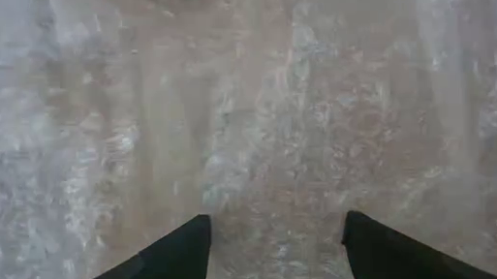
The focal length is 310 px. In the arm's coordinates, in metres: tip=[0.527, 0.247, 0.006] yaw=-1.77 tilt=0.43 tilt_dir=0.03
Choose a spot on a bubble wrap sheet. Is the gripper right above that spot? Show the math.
Bubble wrap sheet: pixel (270, 111)
Going straight down, the gripper lands at: (277, 223)
Error right in the image ≈ -0.002 m
Error up in the image ≈ 0.040 m
Image right, in the arm's axes = (cos(yaw), sin(yaw)) = (cos(-1.77), sin(-1.77)) = (-0.198, -0.980)
Image up, in the arm's axes = (-sin(yaw), cos(yaw)) = (0.980, -0.198)
Move = error right × image right + error up × image up = -0.002 × (-0.198, -0.980) + 0.040 × (0.980, -0.198) = (0.040, -0.006) m
Target = tip + move = (0.527, 0.247) + (0.040, -0.006) = (0.567, 0.241) m
Length of the move = √(0.040² + (-0.006)²) = 0.040 m
Lined up (within 0.02 m)? 0.040 ≥ 0.02, so no
